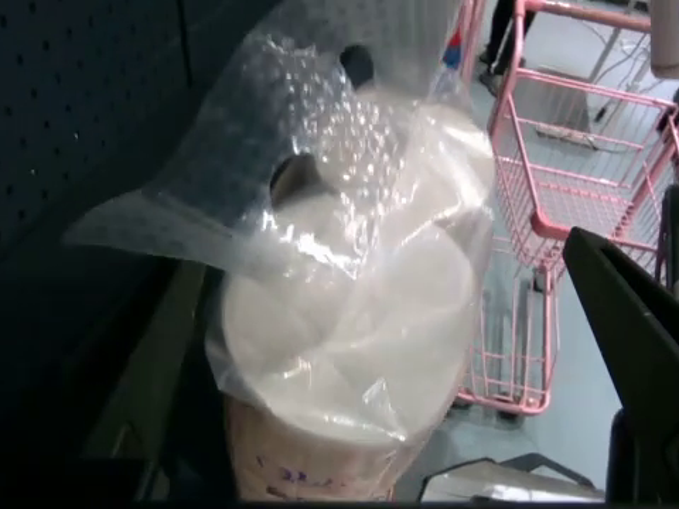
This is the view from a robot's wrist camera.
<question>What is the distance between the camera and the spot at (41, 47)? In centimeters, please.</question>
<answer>33.1cm</answer>
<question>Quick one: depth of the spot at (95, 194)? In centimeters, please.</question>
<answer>39.1cm</answer>
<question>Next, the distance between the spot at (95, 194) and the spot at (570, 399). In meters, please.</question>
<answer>1.317m</answer>
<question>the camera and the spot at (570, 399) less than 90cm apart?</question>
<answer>no</answer>
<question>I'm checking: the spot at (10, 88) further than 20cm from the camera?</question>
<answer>yes</answer>
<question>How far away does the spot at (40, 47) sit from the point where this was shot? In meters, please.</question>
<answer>0.330m</answer>
